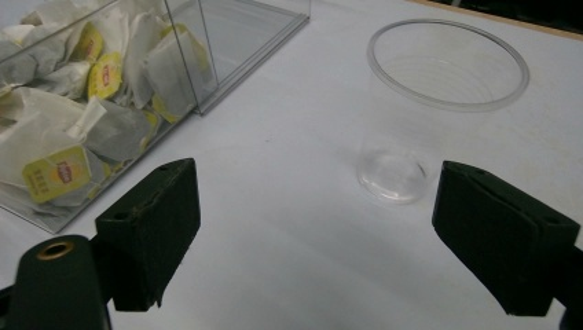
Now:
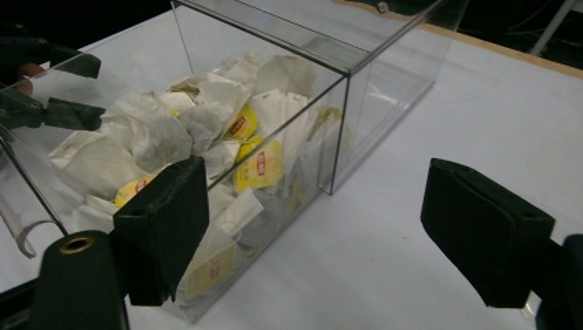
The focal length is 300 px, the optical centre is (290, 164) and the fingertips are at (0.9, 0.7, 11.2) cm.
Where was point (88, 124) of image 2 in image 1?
out of view
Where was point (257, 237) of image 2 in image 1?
[117, 148]
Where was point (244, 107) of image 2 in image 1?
[87, 28]
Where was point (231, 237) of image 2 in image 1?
[78, 141]
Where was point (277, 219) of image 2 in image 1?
[138, 132]
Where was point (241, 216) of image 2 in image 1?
[85, 120]
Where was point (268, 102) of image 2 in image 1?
[111, 21]
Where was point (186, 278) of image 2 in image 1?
[22, 173]
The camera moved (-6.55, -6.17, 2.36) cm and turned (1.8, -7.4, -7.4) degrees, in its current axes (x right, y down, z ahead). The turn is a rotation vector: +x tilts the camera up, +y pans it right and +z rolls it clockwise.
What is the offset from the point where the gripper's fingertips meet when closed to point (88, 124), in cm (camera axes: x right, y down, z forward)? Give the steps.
In image 1: out of view, so can't triangulate
Estimated depth ≈ 24.8 cm
Right of the camera ≈ -16.9 cm
Down from the camera ≈ -3.4 cm
Offset = (right, down, depth) − fingertips = (-16.9, -3.4, 24.8) − (0.9, 0.7, 11.2) = (-17.8, -4.1, 13.6) cm
If I closed now, would that point be between the fingertips? no
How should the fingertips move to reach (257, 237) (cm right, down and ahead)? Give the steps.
In image 1: (117, 148)
Lens distortion: small
Corrected for the turn = (117, 148) rotated by (-1.8, 7.4, 7.4) degrees = (168, 140)
Disparity in y = 140 − 237 = -97 px
Pixels from centre = 140 − 164 = -24 px
Depth = (focal length × move down − pixels from centre × move ahead) / disparity = (300 × (-6.17) − (-24) × 2.36) / (-97) = (-1851 − (-56.64)) / (-97) = -1794.36 / (-97) = 18.5 cm
Right of the camera = (x − centre x) × depth / focal length = (257 − 290) × 18.5 / 300 = -2.0 cm
Down from the camera = (y − centre y) × depth / focal length = (237 − 164) × 18.5 / 300 = 4.5 cm
Offset = (right, down, depth) − fingertips = (-2.0, 4.5, 18.5) − (0.9, 0.7, 11.2) = (-2.9, 3.8, 7.3) cm
If I closed now, would that point be between the fingertips? no
